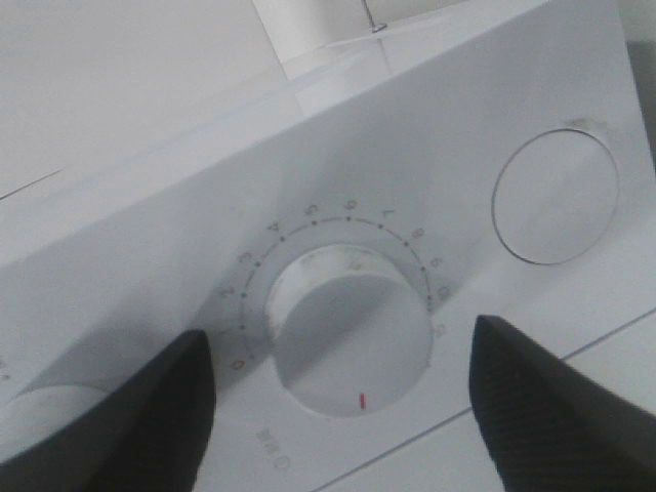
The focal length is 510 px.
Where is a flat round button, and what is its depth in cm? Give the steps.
Location: (556, 196)
Edge pixels: (505, 248), (606, 146)
Apparent size = sqrt((606 - 505)^2 + (248 - 146)^2) = 144 px
Actual size ≈ 3.5 cm
Depth = focal length * actual size / apparent size = 510 * 3.5 / 144 = 12.4 cm
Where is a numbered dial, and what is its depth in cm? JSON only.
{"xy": [349, 328], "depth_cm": 11.3}
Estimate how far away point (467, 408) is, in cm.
14.3
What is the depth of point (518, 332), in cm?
11.0
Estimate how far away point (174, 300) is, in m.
0.120
